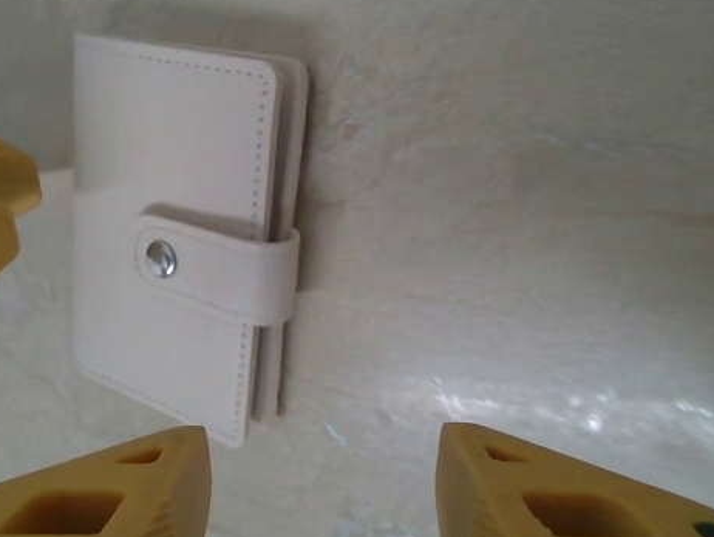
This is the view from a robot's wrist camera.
is the camera less than 51 millimeters away from the spot at pixel <713, 342>
Reply YES or NO.
NO.
Is it the spot at pixel <175, 458> or the spot at pixel <529, 51> that's closer to the camera? Answer in a sentence.
Comparing how far the spot at pixel <175, 458> and the spot at pixel <529, 51> are from the camera, the nearer is the spot at pixel <175, 458>.
distance from camera to the spot at pixel <136, 19>? Use mm. A rough figure will do. Answer in a sentence.
Relative to the camera, the spot at pixel <136, 19> sits at a depth of 173 millimeters.
camera to the spot at pixel <503, 132> distance pls
Use mm. A rough figure will do. Answer in a sentence.
The spot at pixel <503, 132> appears at a camera distance of 127 millimeters.
I need the actual distance from the spot at pixel <529, 51> to the spot at pixel <215, 45>, not the on-screen one. Use mm. A rough figure will do. Answer in a sentence.
As the crow flies, the spot at pixel <529, 51> to the spot at pixel <215, 45> is 85 millimeters.
If you measured straight from the spot at pixel <102, 392> to the spot at pixel <503, 132> with a ruler, what would you get? Use mm. A rough figure will do. Answer in a sentence.
The segment joining the spot at pixel <102, 392> and the spot at pixel <503, 132> has a length of 179 millimeters.
